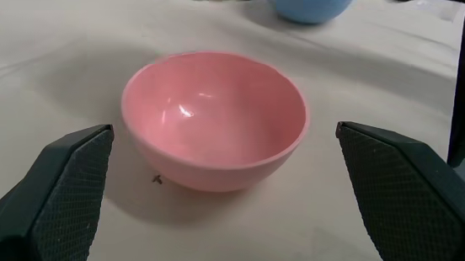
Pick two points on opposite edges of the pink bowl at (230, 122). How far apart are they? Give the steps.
Actual size ≈ 12.4 cm
Edge pixels: (124, 122), (308, 122)
Apparent size = 308 − 124 = 184 px
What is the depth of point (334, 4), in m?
0.445
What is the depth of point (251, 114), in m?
0.291
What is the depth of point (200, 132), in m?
0.294
